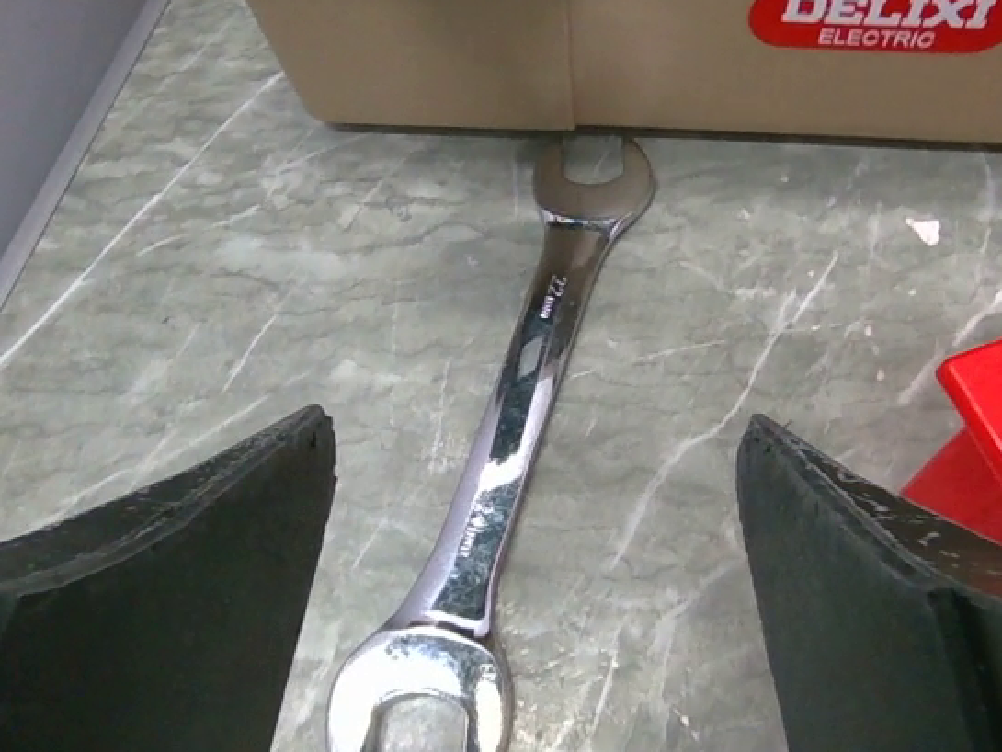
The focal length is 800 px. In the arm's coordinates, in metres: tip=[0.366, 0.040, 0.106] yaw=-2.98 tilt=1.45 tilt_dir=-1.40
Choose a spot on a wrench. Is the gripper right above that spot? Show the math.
Wrench: at (431, 655)
Spot straight below the gripper: (561, 565)
Offset right in the image: about -0.034 m
Offset up in the image: about -0.026 m
Image right, in the arm's axes = (cos(yaw), sin(yaw)) = (cos(-2.98), sin(-2.98)) = (-0.987, -0.161)
Image up, in the arm's axes = (-sin(yaw), cos(yaw)) = (0.161, -0.987)
Move = offset right * image right + offset up * image up = -0.034 * (-0.987, -0.161) + (-0.026) * (0.161, -0.987) = (0.029, 0.031) m
Target = tip + move = (0.366, 0.040) + (0.029, 0.031) = (0.395, 0.071) m
Distance to move = sqrt(0.029^2 + 0.031^2) = 0.042 m
Lined up (within 0.02 m)? 0.042 >= 0.02, so no
